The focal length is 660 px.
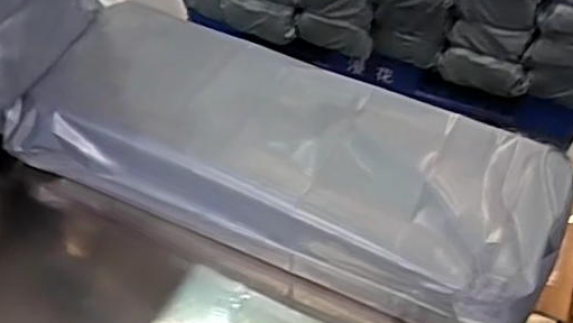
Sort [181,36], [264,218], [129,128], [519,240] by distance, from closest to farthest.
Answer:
[519,240], [264,218], [129,128], [181,36]

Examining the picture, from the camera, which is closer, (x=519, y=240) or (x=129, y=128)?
(x=519, y=240)

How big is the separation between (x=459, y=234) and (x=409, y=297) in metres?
0.08

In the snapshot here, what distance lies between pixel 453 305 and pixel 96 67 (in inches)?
19.85

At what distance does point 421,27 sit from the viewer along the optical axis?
1.91m

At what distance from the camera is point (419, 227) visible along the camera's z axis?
2.045 ft

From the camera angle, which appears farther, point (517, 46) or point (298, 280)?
point (517, 46)

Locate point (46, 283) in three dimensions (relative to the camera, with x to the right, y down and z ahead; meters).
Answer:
(-0.339, 0.173, 0.935)

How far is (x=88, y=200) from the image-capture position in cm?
82.0

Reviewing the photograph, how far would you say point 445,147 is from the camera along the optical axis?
700 millimetres

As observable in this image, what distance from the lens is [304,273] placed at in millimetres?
703

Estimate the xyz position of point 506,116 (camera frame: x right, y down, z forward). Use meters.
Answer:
(0.689, -0.141, 2.068)

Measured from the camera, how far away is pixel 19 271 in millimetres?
896

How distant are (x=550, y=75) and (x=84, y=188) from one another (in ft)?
4.93

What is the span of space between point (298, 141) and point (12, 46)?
0.31 m

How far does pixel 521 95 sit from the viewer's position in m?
1.97

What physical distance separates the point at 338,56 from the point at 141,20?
49.99 inches

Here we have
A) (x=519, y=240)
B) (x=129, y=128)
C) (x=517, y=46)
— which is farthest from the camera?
(x=517, y=46)

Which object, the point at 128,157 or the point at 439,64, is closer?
the point at 128,157

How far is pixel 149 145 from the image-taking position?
71.4cm

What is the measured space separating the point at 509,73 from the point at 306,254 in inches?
57.37

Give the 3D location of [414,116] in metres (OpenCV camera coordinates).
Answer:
(0.143, -0.050, 0.738)

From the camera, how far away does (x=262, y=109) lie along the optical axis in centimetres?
72.3
